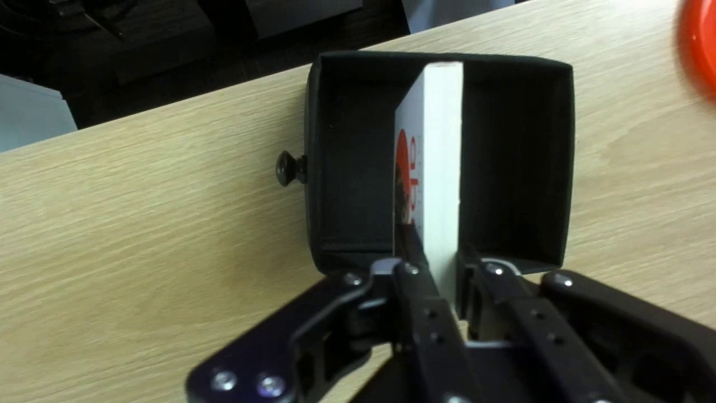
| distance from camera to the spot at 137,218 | 30 cm |
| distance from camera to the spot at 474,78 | 29 cm |
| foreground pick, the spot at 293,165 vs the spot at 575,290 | the spot at 575,290 |
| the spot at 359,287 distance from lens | 12 cm |
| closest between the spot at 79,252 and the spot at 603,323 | the spot at 603,323 |
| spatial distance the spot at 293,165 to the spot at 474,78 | 14 cm |
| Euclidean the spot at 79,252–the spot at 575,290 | 32 cm |
